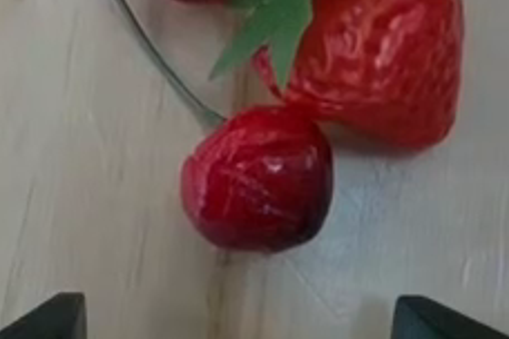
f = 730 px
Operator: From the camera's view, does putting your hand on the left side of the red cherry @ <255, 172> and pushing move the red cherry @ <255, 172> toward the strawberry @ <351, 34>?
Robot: yes
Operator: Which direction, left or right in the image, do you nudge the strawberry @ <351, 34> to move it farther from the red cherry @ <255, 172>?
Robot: right
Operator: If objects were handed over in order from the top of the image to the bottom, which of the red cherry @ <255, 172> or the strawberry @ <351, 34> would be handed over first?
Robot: the strawberry
